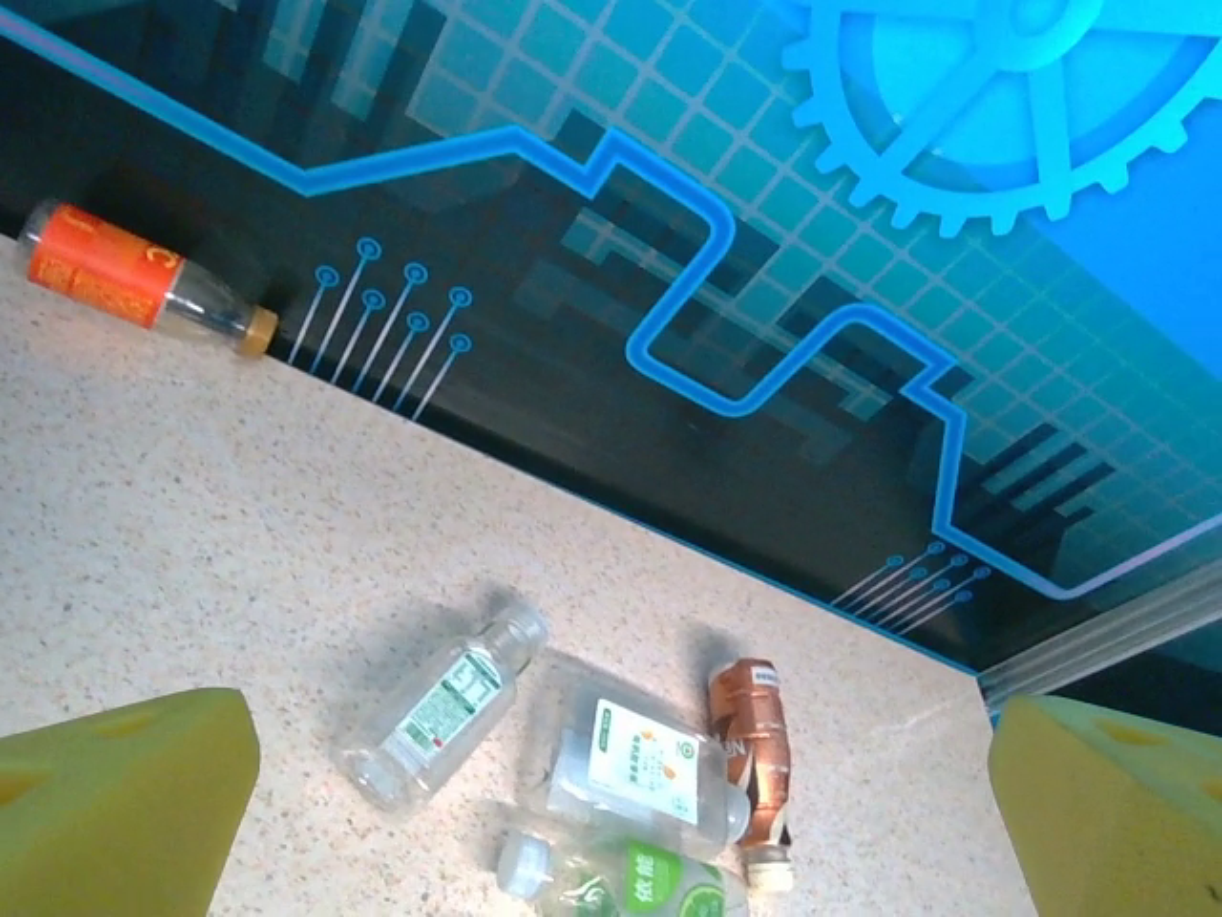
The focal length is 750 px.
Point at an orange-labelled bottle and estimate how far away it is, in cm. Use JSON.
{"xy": [79, 256], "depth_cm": 48.3}
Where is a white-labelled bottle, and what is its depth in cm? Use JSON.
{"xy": [409, 746], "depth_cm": 40.3}
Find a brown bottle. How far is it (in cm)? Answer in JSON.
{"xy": [745, 688], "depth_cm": 58.6}
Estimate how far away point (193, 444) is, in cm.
50.7
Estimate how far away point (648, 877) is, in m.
0.442
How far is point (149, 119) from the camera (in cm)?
47.9
